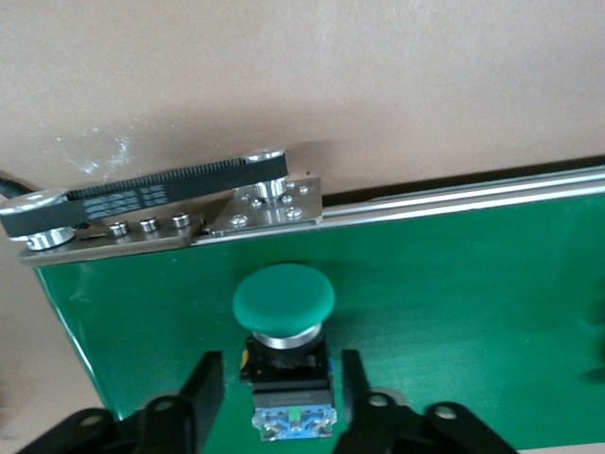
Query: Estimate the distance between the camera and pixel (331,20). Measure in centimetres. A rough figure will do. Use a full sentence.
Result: Pixel (331,20) has a depth from the camera of 18 centimeters.
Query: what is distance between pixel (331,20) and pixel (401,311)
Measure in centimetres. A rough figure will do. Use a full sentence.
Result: The direct distance between pixel (331,20) and pixel (401,311) works out to 15 centimeters.
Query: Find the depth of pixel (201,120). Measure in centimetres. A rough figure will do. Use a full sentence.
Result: The camera depth at pixel (201,120) is 20 centimeters.
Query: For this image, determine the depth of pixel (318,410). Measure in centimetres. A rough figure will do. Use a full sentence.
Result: Pixel (318,410) has a depth from the camera of 16 centimeters.
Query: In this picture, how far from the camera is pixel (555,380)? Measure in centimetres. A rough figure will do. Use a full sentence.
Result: From where the picture was taken, pixel (555,380) is about 18 centimeters away.
